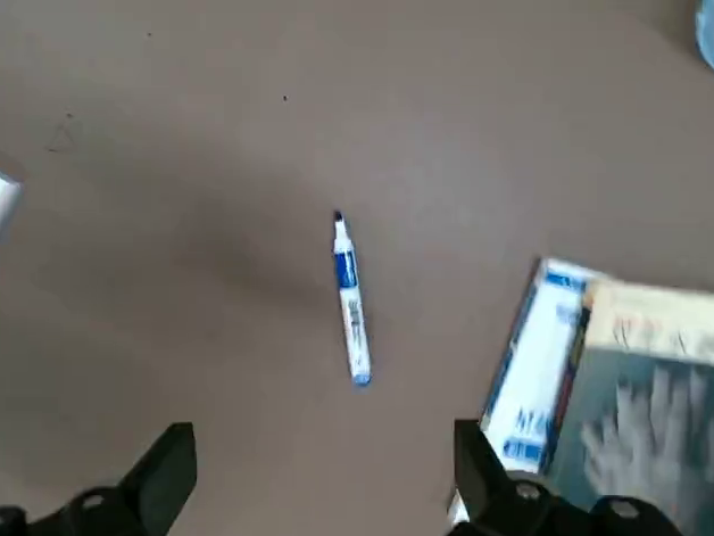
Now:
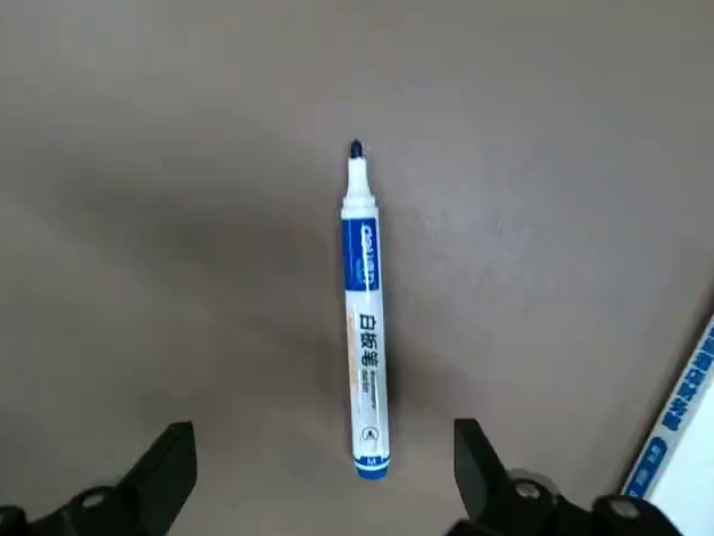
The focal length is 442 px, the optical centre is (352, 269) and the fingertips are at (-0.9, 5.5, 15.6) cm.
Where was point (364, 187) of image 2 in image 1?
[345, 235]
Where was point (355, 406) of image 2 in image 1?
[350, 348]
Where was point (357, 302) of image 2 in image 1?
[347, 294]
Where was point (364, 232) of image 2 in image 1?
[347, 258]
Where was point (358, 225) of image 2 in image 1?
[343, 255]
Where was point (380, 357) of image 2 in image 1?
[361, 320]
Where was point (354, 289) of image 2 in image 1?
[344, 287]
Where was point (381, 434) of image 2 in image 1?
[365, 361]
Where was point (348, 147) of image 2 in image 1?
[334, 214]
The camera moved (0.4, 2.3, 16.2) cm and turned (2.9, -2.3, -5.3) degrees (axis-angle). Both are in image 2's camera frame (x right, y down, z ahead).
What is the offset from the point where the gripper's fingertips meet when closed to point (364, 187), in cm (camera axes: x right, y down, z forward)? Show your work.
In image 1: (345, 235)
Lens distortion: small
Corrected for the turn = (345, 235) rotated by (-2.9, 2.3, 5.3) degrees = (365, 258)
Parallax in y = 258 − 187 = 71 px
Pixels from centre = 258 − 269 = -11 px
Depth = (focal length × move down − pixels from centre × move ahead) ÷ parallax = (442 × 2.3 − (-11) × 16.2) ÷ 71 = (1016.6 − (-178.2)) ÷ 71 = 1194.8 ÷ 71 = 16.8 cm
Right of the camera = (x − centre x) × depth ÷ focal length = (364 − 352) × 16.8 ÷ 442 = 0.5 cm
Down from the camera = (y − centre y) × depth ÷ focal length = (187 − 269) × 16.8 ÷ 442 = -3.1 cm
From the fingertips = (right, down, depth) − fingertips = (0.5, -3.1, 16.8) − (-0.9, 5.5, 15.6) = (1.4, -8.6, 1.2) cm
Between the fingers? no
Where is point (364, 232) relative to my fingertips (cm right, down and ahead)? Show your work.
In image 1: (347, 258)
Lens distortion: small
Corrected for the turn = (347, 258) rotated by (-2.9, 2.3, 5.3) degrees = (365, 281)
Parallax in y = 281 − 232 = 49 px
Pixels from centre = 281 − 269 = 12 px
Depth = (focal length × move down − pixels from centre × move ahead) ÷ parallax = (442 × 2.3 − 12 × 16.2) ÷ 49 = (1016.6 − 194.4) ÷ 49 = 822.2 ÷ 49 = 16.8 cm
Right of the camera = (x − centre x) × depth ÷ focal length = (364 − 352) × 16.8 ÷ 442 = 0.5 cm
Down from the camera = (y − centre y) × depth ÷ focal length = (232 − 269) × 16.8 ÷ 442 = -1.4 cm
From the fingertips = (right, down, depth) − fingertips = (0.5, -1.4, 16.8) − (-0.9, 5.5, 15.6) = (1.4, -6.9, 1.2) cm
Between the fingers? no
